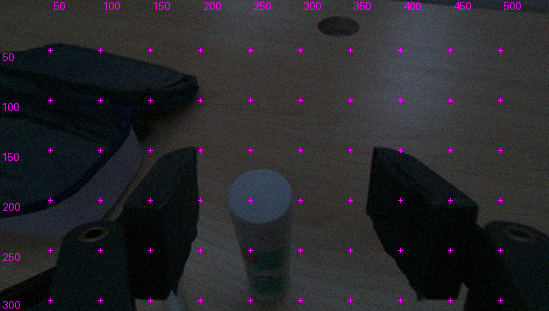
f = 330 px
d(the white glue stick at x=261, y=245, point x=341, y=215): 10.8 centimeters
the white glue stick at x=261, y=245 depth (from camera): 13.5 centimeters
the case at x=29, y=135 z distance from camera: 28.1 centimeters
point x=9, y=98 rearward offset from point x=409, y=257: 22.2 centimeters
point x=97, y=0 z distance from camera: 47.7 centimeters
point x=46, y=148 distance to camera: 26.9 centimeters
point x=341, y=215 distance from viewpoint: 23.0 centimeters
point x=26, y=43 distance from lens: 40.3 centimeters
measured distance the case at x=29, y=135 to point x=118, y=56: 12.3 centimeters
